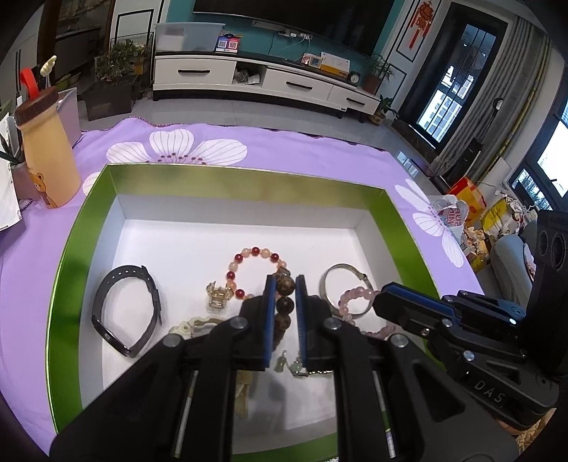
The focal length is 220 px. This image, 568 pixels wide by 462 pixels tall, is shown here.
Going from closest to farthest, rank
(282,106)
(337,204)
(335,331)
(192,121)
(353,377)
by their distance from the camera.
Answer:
(353,377) → (335,331) → (337,204) → (192,121) → (282,106)

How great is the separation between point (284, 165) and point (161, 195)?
19.3 cm

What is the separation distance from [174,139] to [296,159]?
0.649 feet

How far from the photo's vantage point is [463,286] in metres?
0.27

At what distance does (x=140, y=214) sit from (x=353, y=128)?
203.9cm

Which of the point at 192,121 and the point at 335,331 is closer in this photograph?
the point at 335,331

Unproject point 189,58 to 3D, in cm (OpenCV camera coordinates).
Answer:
(-64.5, -114.1, 105.9)

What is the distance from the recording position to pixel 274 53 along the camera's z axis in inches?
57.52

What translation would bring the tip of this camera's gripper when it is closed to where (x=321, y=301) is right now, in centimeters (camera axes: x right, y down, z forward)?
(1.7, -0.1, -3.7)

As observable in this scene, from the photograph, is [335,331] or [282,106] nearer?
[335,331]

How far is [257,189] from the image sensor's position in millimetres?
187

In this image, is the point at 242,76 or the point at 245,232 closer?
the point at 245,232

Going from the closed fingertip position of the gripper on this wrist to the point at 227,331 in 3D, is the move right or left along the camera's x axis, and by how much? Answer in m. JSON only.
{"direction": "left", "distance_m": 0.021}

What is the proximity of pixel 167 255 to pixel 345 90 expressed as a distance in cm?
201.0

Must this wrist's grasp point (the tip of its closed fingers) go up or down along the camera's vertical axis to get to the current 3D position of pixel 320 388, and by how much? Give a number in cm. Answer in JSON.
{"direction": "down", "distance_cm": 9.9}

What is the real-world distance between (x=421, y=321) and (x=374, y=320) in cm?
10.9

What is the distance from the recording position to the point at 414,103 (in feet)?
6.98

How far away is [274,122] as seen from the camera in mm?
1422

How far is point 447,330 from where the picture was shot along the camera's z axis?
3.06 inches

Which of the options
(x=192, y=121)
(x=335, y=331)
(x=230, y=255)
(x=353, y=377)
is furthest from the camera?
(x=192, y=121)

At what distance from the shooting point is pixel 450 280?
270 millimetres

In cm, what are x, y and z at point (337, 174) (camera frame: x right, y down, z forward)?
(8.9, -8.5, 34.7)

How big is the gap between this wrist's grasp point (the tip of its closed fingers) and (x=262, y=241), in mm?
91

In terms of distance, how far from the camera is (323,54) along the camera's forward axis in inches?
60.11

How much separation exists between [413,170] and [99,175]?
2.12m

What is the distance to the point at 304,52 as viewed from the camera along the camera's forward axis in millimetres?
1487

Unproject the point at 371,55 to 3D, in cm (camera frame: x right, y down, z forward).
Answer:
(86.9, -169.1, 155.6)
